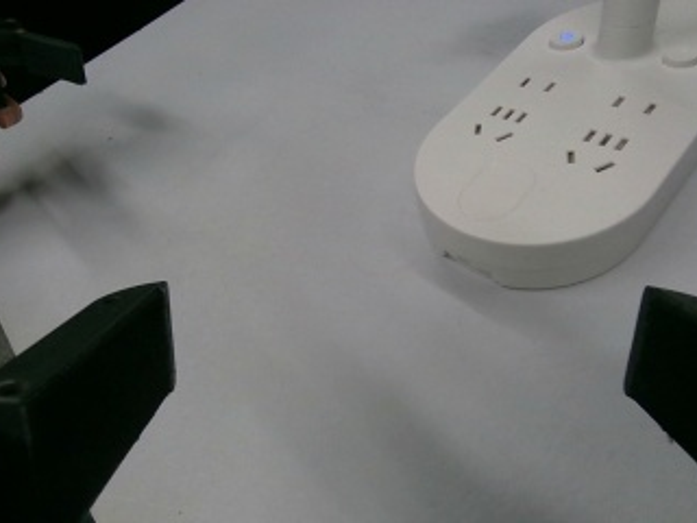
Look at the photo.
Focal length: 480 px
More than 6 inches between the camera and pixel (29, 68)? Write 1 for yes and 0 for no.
1
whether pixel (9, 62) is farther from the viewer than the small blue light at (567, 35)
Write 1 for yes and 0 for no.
1
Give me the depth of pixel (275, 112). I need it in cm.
Approx. 33.3 centimetres.
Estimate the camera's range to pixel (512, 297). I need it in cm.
Approx. 19.2 centimetres.
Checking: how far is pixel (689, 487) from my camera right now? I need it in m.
Approx. 0.137 metres.
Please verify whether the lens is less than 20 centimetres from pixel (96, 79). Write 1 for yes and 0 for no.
0
